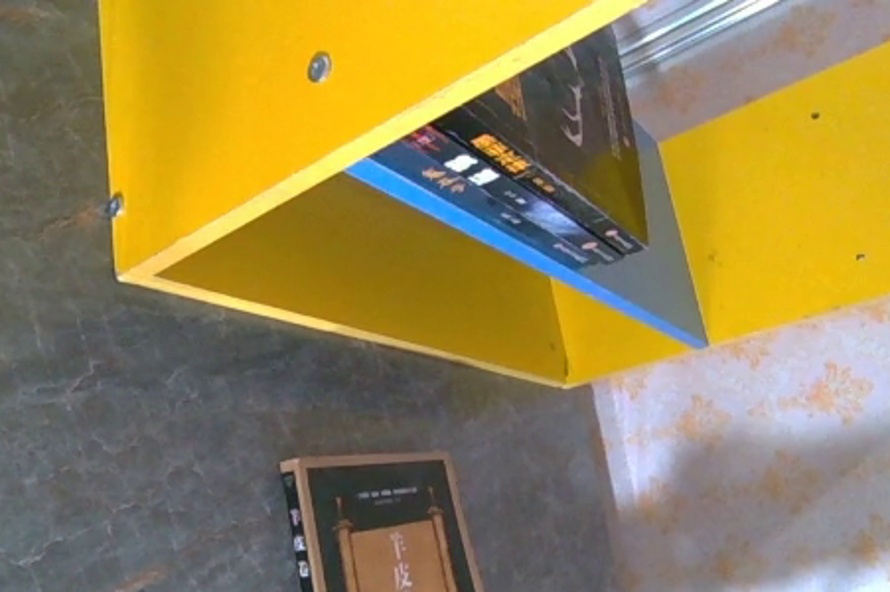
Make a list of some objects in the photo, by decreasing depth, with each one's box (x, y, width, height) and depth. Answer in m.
- yellow board: [553, 280, 136, 107], 0.746 m
- yellow board: [158, 176, 406, 207], 0.500 m
- black book: [373, 126, 247, 144], 0.305 m

